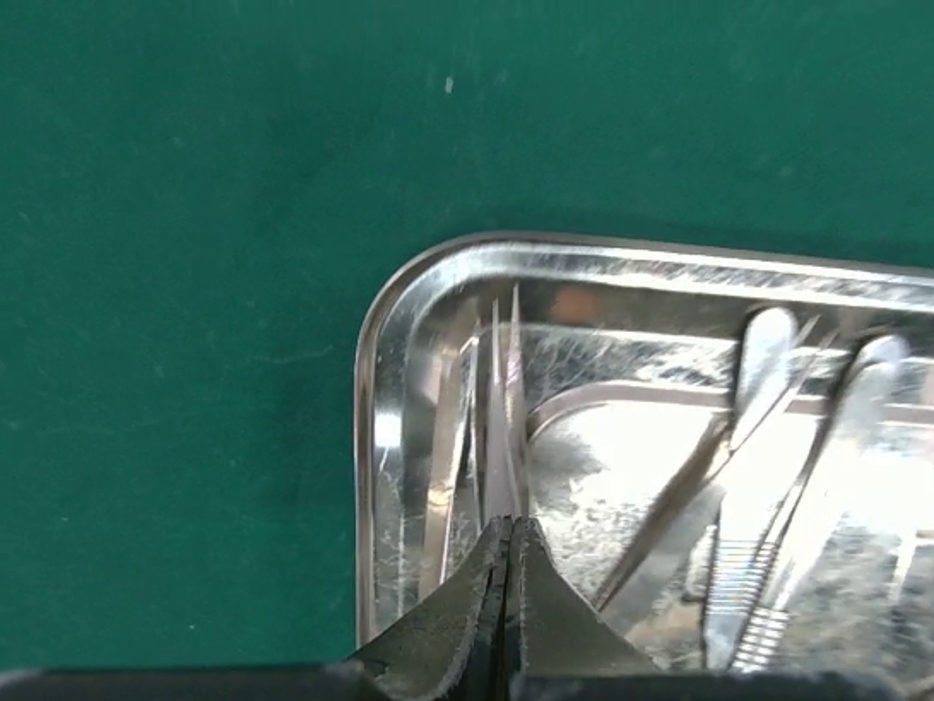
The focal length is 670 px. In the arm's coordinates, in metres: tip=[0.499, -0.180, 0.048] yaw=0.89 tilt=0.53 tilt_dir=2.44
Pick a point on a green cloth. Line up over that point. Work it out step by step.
Green cloth: at (221, 170)
Spot straight below the gripper: (519, 482)
Offset right in the image: about -0.066 m
Offset up in the image: about 0.075 m
Image right, in the arm's axes = (cos(yaw), sin(yaw)) = (cos(0.89), sin(0.89)) = (0.629, 0.777)
Image up, in the arm's axes = (-sin(yaw), cos(yaw)) = (-0.777, 0.629)
Move = offset right * image right + offset up * image up = -0.066 * (0.629, 0.777) + 0.075 * (-0.777, 0.629) = (-0.100, -0.004) m
Goal = tip + move = (0.499, -0.180) + (-0.100, -0.004) = (0.399, -0.184) m
Length of the move = sqrt((-0.100)^2 + (-0.004)^2) = 0.100 m
Lined up before moving (within 0.02 m)? 0.100 >= 0.02, so no
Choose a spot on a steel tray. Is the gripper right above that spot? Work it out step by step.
Steel tray: at (931, 577)
Spot straight below the gripper: (519, 482)
Offset right in the image: about 0.115 m
Offset up in the image: about -0.029 m
Image right, in the arm's axes = (cos(yaw), sin(yaw)) = (cos(0.89), sin(0.89)) = (0.629, 0.777)
Image up, in the arm's axes = (-sin(yaw), cos(yaw)) = (-0.777, 0.629)
Move = offset right * image right + offset up * image up = 0.115 * (0.629, 0.777) + (-0.029) * (-0.777, 0.629) = (0.095, 0.071) m
Goal = tip + move = (0.499, -0.180) + (0.095, 0.071) = (0.594, -0.109) m
Length of the move = sqrt(0.095^2 + 0.071^2) = 0.119 m
Lined up (within 0.02 m)? 0.119 >= 0.02, so no
